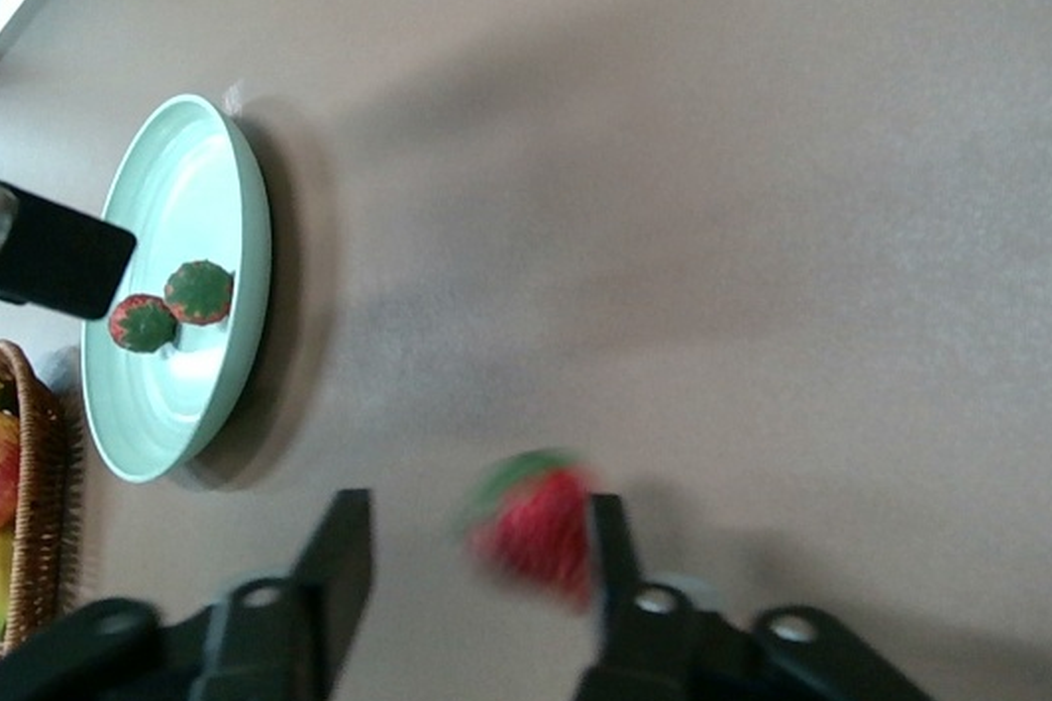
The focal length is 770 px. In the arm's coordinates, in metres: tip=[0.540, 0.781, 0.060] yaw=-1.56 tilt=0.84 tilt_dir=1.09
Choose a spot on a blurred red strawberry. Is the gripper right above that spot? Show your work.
Blurred red strawberry: at (537, 527)
Spot straight below the gripper: (525, 530)
Error right in the image ≈ 0.002 m
Error up in the image ≈ 0.000 m
Image right, in the arm's axes = (cos(yaw), sin(yaw)) = (cos(-1.56), sin(-1.56)) = (0.011, -1.000)
Image up, in the arm's axes = (-sin(yaw), cos(yaw)) = (1.000, 0.011)
Move = error right * image right + error up * image up = 0.002 * (0.011, -1.000) + 0.000 * (1.000, 0.011) = (0.000, -0.002) m
Goal = tip + move = (0.540, 0.781) + (0.000, -0.002) = (0.540, 0.779) m
Distance to move = sqrt(0.000^2 + (-0.002)^2) = 0.002 m
Lined up (within 0.02 m)? 0.002 < 0.02, so yes
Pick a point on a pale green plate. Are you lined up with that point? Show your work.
Pale green plate: at (171, 183)
Spot straight below the gripper: (525, 530)
Error right in the image ≈ -0.309 m
Error up in the image ≈ 0.168 m
Image right, in the arm's axes = (cos(yaw), sin(yaw)) = (cos(-1.56), sin(-1.56)) = (0.011, -1.000)
Image up, in the arm's axes = (-sin(yaw), cos(yaw)) = (1.000, 0.011)
Move = error right * image right + error up * image up = -0.309 * (0.011, -1.000) + 0.168 * (1.000, 0.011) = (0.165, 0.311) m
Goal = tip + move = (0.540, 0.781) + (0.165, 0.311) = (0.705, 1.092) m
Distance to move = sqrt(0.165^2 + 0.311^2) = 0.352 m
Lined up (within 0.02 m)? 0.352 >= 0.02, so no
